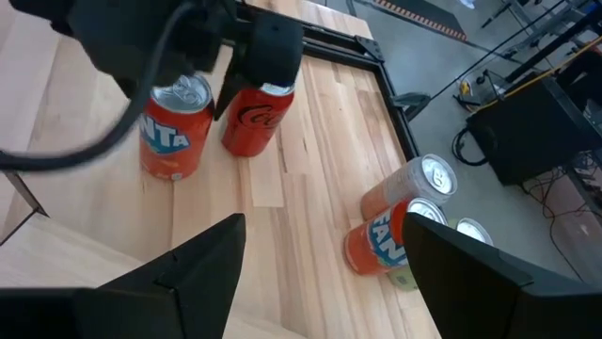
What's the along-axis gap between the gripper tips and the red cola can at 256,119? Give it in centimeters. About 24 centimeters along the axis.
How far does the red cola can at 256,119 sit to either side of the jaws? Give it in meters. That's 0.06 meters to the left.
